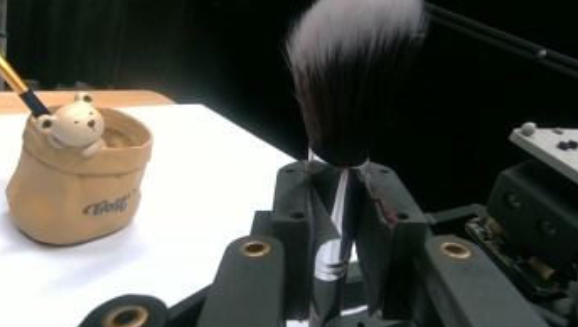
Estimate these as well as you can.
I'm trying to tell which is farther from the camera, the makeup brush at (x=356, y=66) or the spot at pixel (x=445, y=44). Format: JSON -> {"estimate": "spot at pixel (x=445, y=44)"}
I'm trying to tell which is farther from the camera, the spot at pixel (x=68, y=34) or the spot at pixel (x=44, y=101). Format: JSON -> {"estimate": "spot at pixel (x=68, y=34)"}
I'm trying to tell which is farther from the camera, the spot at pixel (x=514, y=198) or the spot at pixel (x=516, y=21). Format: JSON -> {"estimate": "spot at pixel (x=516, y=21)"}
